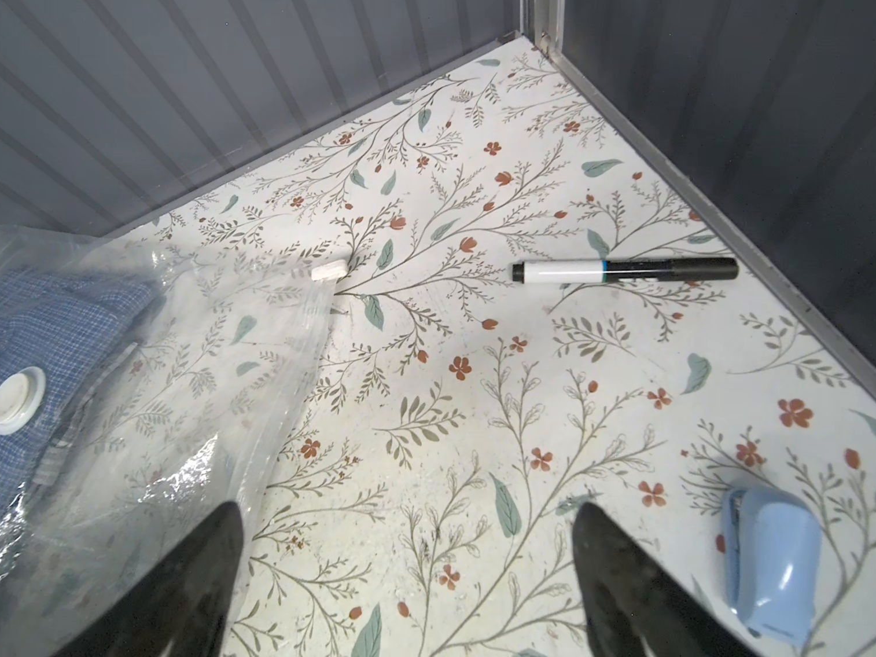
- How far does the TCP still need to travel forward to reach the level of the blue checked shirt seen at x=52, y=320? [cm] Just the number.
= 24.9
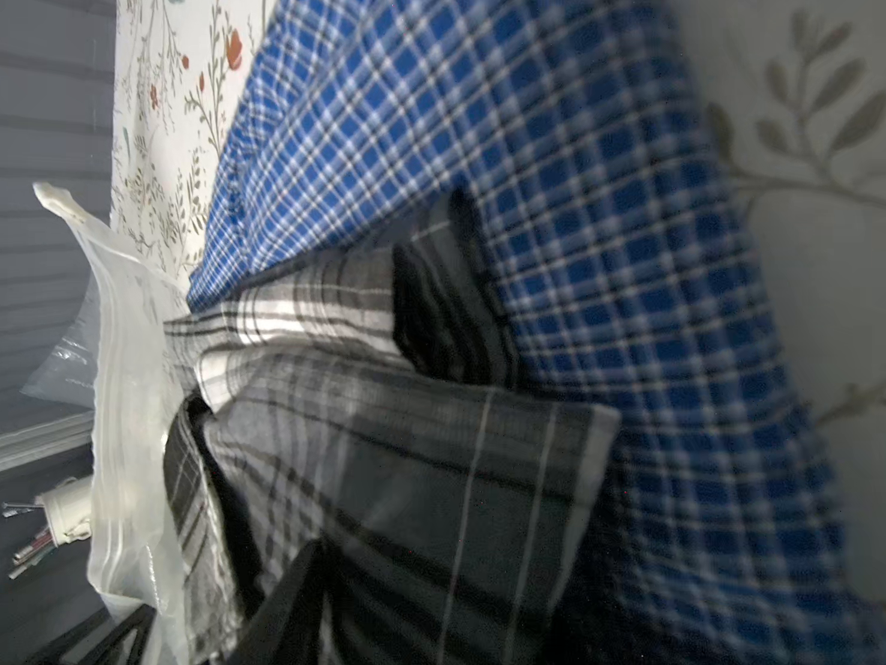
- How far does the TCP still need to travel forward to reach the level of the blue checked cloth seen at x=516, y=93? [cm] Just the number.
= 0.9
